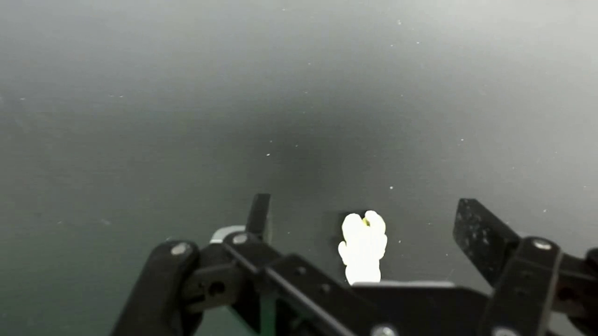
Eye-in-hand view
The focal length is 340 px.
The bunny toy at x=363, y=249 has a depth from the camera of 346 mm.
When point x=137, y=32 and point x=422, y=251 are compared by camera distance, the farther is point x=422, y=251.
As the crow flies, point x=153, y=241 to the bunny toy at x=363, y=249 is 223 mm.
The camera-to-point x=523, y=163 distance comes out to 315 mm.
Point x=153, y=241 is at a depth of 369 mm.
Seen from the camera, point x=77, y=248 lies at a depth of 379 mm.
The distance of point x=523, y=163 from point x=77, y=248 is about 465 mm.
